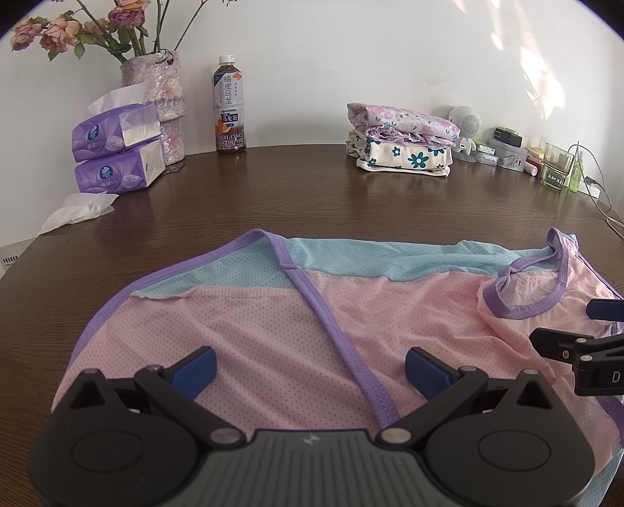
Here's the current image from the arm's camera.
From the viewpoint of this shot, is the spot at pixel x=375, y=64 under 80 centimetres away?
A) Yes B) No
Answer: A) Yes
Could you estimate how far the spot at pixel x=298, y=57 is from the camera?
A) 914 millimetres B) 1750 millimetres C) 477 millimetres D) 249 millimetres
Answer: C) 477 millimetres
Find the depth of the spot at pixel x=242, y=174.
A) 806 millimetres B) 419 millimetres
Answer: B) 419 millimetres
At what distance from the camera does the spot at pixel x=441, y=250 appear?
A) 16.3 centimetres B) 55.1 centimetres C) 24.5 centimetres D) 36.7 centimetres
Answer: C) 24.5 centimetres
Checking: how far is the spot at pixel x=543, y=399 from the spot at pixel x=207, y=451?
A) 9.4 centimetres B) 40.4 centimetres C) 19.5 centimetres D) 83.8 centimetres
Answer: A) 9.4 centimetres
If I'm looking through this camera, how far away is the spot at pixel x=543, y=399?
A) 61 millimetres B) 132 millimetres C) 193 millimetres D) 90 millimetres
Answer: A) 61 millimetres
